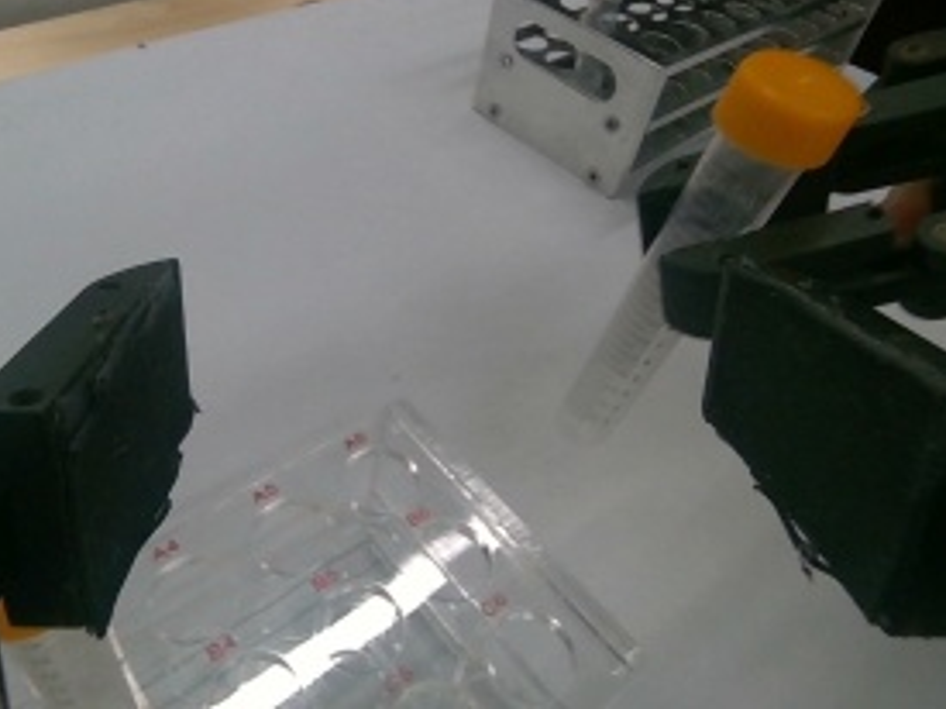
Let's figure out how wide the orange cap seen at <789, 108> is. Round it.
2 centimeters
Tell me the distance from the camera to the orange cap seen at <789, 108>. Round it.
12 centimeters
